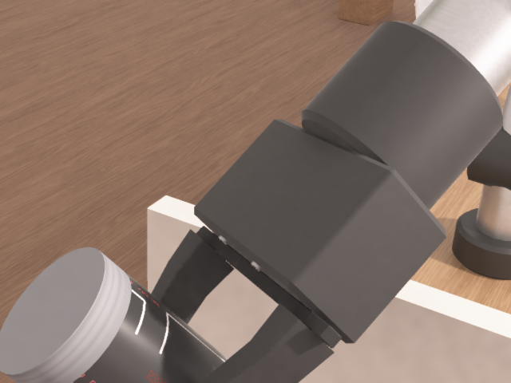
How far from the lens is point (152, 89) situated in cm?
303.5

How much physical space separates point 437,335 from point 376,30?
17.3cm

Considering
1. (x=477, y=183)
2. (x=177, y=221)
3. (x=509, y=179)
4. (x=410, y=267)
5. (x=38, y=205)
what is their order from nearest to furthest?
(x=410, y=267) → (x=177, y=221) → (x=509, y=179) → (x=477, y=183) → (x=38, y=205)

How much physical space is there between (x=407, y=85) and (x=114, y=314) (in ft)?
0.489

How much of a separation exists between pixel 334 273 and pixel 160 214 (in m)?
0.218

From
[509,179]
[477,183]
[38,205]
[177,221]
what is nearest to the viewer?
[177,221]

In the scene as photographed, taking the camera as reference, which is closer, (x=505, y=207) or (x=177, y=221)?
(x=177, y=221)

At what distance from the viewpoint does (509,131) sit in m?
0.807

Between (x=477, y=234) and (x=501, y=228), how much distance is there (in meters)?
0.024

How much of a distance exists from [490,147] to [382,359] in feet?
1.200

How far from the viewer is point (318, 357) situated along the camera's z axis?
1.130 feet

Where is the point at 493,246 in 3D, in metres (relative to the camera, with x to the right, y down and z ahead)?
(0.223, 0.052, 0.833)

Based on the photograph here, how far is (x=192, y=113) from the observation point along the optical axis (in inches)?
113.34

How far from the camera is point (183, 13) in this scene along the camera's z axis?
378.6cm

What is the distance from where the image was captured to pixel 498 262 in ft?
2.738

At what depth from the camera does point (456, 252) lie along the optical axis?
0.868m

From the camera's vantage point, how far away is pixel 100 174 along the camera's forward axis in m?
2.483

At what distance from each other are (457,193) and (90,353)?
727mm

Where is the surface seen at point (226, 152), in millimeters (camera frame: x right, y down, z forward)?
(-86, -115, 2644)

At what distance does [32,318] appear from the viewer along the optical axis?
353 millimetres

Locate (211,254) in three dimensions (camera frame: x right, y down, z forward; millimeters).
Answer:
(-21, 30, 420)
